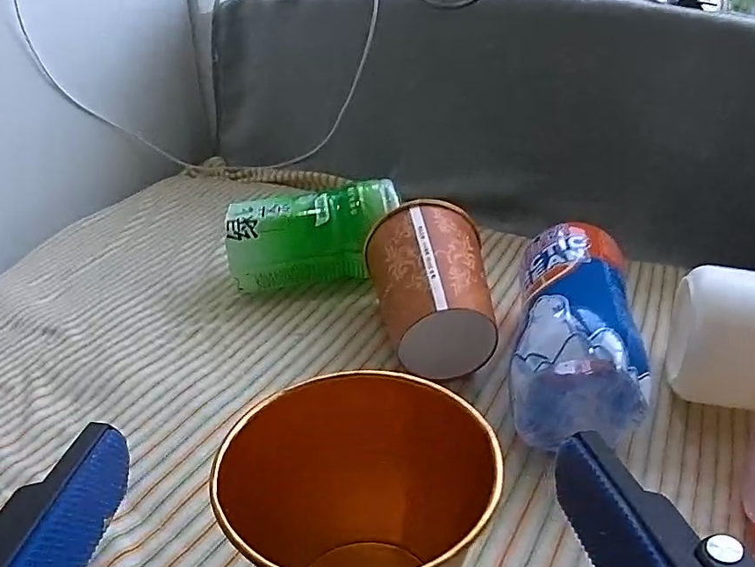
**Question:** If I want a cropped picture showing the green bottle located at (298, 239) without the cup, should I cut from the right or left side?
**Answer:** right

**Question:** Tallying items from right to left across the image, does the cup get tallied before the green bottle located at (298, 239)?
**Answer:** yes

